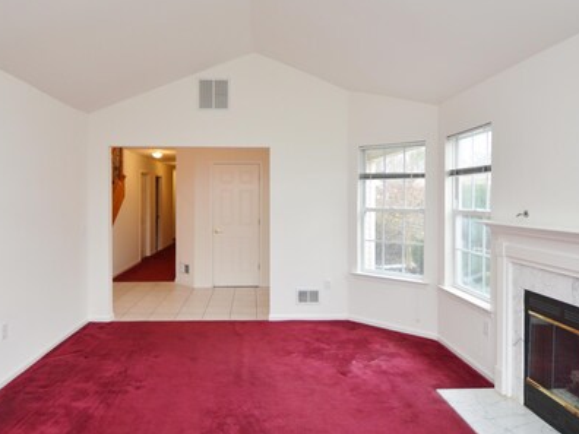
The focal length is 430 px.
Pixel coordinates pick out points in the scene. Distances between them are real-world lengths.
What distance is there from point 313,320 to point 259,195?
2.33m

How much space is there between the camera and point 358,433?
2.59 m

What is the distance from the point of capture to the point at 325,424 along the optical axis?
2675mm

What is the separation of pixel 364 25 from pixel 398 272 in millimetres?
2524

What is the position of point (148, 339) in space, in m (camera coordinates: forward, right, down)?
(4.13, -1.40, 1.20)

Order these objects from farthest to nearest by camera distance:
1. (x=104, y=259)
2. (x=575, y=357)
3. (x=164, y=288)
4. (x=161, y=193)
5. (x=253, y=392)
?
(x=161, y=193) > (x=164, y=288) > (x=104, y=259) > (x=253, y=392) > (x=575, y=357)

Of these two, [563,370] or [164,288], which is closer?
[563,370]

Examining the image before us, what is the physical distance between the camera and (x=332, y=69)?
14.2ft

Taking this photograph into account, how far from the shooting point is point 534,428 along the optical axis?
2.66m

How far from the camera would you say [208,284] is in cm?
648

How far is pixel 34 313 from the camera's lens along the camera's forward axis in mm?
3503

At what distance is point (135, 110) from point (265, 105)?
1.46 m

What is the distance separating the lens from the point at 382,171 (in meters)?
4.65

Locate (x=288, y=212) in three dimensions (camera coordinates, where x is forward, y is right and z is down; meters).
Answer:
(4.82, -0.02, -0.05)

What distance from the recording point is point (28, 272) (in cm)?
340

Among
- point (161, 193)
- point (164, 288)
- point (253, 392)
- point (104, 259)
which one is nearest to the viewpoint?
point (253, 392)

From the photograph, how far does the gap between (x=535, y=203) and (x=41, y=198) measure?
3839 mm

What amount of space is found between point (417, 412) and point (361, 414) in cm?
36

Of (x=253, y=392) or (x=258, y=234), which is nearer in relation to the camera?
(x=253, y=392)

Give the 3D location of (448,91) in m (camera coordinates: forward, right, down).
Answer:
(3.79, 1.37, -1.10)

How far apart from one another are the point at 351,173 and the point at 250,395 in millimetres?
2652

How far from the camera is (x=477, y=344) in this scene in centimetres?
355

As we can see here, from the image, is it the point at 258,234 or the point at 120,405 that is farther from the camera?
the point at 258,234
